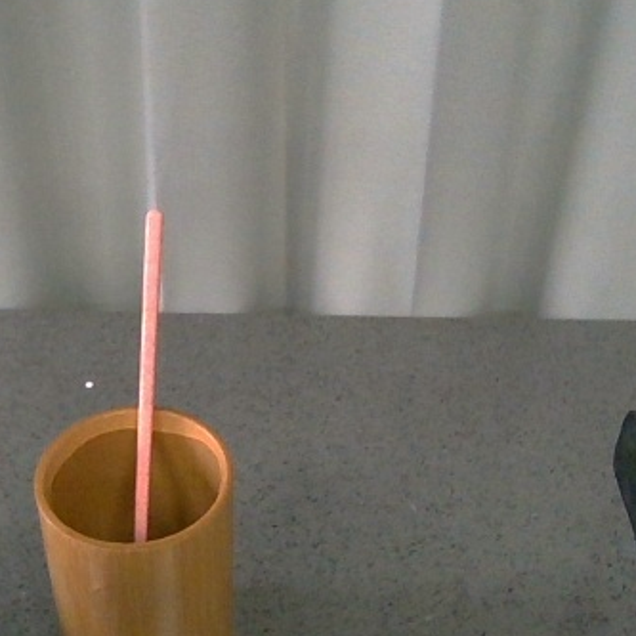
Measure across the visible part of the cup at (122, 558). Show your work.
True span ~ 7.5 cm
Edge pixels: (46, 558), (232, 558)
Span in pixels = 232 - 46 = 186 px
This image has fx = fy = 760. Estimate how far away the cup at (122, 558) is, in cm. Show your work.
Distance = focal length * true span / span in pixels = 760 * 7.5 / 186 = 30.6 cm
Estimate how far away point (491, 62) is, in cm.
52.5
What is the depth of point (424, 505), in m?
0.46
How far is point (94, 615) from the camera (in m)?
0.30
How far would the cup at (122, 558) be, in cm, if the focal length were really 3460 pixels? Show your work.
Distance = focal length * true span / span in pixels = 3460 * 7.5 / 186 = 139.5 cm
